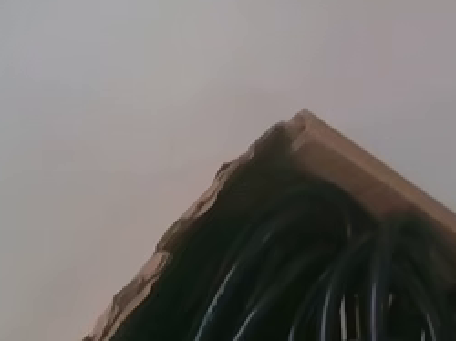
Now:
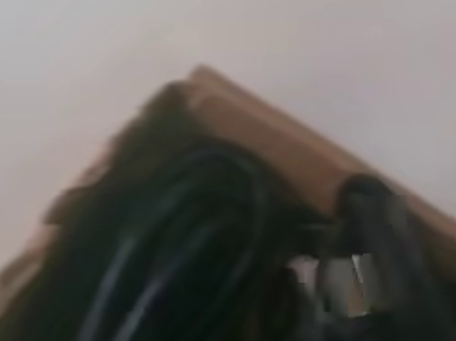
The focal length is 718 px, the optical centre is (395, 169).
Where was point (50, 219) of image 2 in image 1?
[163, 247]
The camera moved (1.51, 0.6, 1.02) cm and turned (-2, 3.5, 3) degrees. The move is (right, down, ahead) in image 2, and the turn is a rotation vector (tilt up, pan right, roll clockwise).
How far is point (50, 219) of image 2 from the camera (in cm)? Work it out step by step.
In image 1: (163, 247)
Lens distortion: small
Corrected for the turn = (163, 247) rotated by (2, -3.5, -3) degrees = (118, 237)
Disparity in x = 118 - 50 = 68 px
Pixels from centre = 118 - 395 = -277 px
Depth = (focal length × move right - pixels from centre × move ahead) / disparity = (718 × 1.51 - (-277) × 1.02) / 68 = (1084.18 - (-282.54)) / 68 = 1366.72 / 68 = 20.1 cm
